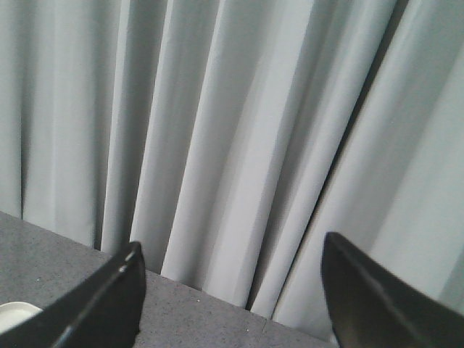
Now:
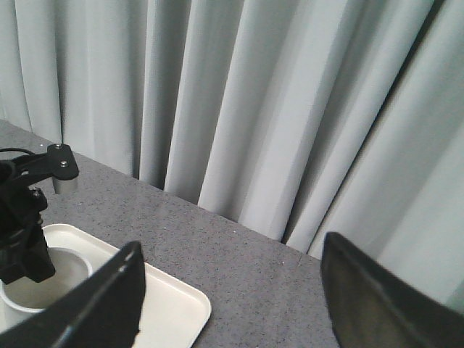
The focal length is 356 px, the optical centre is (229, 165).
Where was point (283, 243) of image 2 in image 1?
[248, 309]
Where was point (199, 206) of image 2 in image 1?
[162, 275]
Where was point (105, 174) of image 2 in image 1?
[65, 246]
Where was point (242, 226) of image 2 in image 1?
[206, 294]
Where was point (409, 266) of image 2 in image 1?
hidden
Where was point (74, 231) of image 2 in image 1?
[29, 309]
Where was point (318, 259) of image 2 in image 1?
[282, 324]
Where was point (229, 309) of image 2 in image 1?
out of view
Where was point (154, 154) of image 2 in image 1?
[116, 223]
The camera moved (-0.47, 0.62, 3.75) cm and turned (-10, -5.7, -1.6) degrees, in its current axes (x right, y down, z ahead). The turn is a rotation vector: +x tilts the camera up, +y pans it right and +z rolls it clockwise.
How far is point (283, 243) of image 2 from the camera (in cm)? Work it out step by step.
Match in image 1: (248, 309)
Lens distortion: small
With the camera's turn undone = (248, 309) rotated by (10, 5.7, 1.6) degrees = (279, 243)
Shift in x = 279 - 283 = -4 px, too small to triangulate
Depth ≈ 71.6 cm
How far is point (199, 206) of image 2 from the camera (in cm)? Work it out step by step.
Match in image 1: (162, 275)
Lens distortion: small
With the camera's turn undone = (162, 275) rotated by (10, 5.7, 1.6) degrees = (198, 207)
Shift in x = 198 - 199 = -1 px, too small to triangulate
Depth ≈ 74.8 cm
